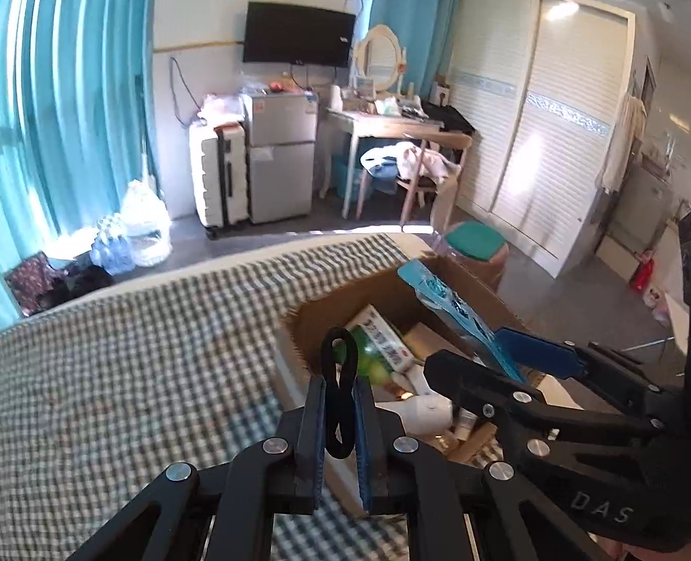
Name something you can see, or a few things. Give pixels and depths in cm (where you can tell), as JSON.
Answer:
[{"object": "black hair tie", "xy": [338, 395]}, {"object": "checked cloth", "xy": [95, 390], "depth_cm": 34.0}, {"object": "cardboard box", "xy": [482, 288], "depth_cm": 39.9}]

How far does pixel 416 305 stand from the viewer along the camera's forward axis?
0.48 metres

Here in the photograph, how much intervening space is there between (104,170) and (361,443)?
7.288ft

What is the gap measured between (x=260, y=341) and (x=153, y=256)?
4.391ft

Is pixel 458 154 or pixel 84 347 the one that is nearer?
pixel 84 347

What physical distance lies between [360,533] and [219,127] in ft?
5.61

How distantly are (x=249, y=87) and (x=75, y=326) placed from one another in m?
1.64

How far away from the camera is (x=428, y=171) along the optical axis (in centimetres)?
164.6

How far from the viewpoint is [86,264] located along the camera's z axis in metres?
1.31

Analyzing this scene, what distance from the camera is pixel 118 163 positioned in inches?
59.55

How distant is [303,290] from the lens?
53.6cm

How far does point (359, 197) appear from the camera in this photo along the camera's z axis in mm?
1999

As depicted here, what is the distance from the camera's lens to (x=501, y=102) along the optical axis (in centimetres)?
187.0

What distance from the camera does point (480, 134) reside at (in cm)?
213.1

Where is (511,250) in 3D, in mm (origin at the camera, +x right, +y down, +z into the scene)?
(1231, -240, 2094)

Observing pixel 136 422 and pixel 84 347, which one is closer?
pixel 136 422

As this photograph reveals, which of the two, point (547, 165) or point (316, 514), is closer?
point (316, 514)

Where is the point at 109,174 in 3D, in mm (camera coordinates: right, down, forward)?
(-1504, -724, 1525)
